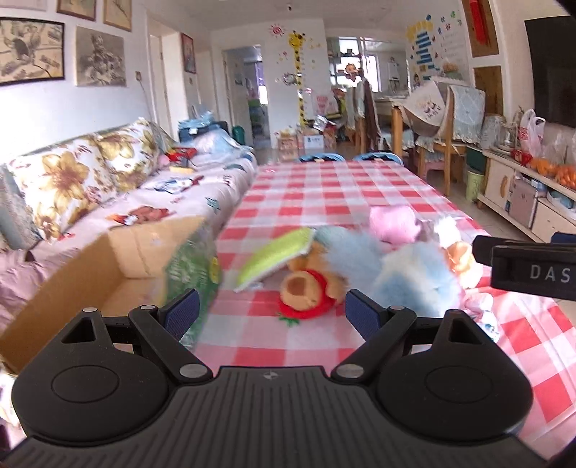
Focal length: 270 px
| the surface at (310, 110) distance from viewpoint | 4.1 m |
| the surface at (254, 39) distance from viewpoint | 3.6 m |
| the surface at (58, 119) distance from viewpoint | 1.0 m |
